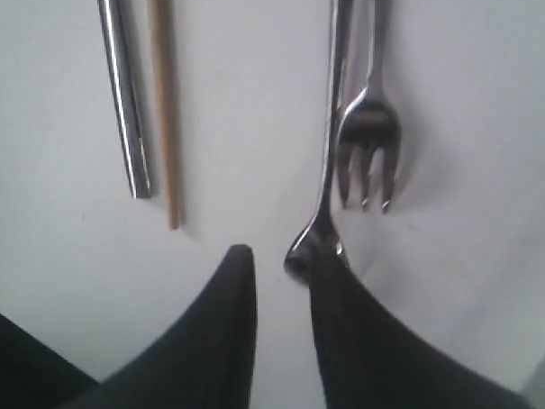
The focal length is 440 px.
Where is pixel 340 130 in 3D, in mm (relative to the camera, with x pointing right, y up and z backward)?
(28, 31, -182)

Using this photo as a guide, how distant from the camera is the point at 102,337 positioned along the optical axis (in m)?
0.261

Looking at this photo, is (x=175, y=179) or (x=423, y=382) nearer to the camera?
(x=423, y=382)

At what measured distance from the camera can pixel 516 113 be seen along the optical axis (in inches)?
6.63

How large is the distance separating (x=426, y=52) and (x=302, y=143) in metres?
0.061

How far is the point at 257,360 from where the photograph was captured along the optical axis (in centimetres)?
23.6

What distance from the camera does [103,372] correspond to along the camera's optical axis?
27.0 cm

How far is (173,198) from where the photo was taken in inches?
8.52

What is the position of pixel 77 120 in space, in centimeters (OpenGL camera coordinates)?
(-9.6, 4.2, -21.9)

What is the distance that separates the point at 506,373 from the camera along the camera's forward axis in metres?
0.197

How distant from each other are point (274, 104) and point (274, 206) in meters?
0.047

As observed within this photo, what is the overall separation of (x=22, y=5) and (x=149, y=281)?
5.85 inches

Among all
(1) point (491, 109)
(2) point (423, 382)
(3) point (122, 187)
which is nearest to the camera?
(2) point (423, 382)

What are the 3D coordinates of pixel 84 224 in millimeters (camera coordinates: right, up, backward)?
(-100, -11, -239)

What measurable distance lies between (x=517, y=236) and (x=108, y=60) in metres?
0.191

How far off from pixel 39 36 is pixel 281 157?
0.430 feet

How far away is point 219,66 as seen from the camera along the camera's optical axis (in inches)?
7.51

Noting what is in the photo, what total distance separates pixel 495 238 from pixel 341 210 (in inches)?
2.45

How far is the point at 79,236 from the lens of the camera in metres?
0.242

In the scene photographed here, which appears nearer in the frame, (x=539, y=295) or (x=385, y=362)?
(x=385, y=362)

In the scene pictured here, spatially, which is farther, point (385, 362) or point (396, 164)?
point (396, 164)

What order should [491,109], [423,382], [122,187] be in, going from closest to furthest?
[423,382], [491,109], [122,187]

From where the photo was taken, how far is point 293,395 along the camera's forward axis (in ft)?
0.773
